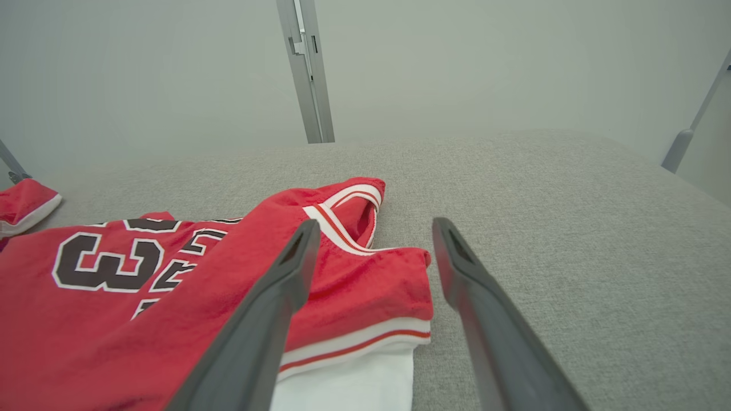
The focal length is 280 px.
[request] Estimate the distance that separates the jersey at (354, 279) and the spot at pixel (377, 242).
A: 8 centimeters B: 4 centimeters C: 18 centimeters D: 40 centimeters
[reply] A
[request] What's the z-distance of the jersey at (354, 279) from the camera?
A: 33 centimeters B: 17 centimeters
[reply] B
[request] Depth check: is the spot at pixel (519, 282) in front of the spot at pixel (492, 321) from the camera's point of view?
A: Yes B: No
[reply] B
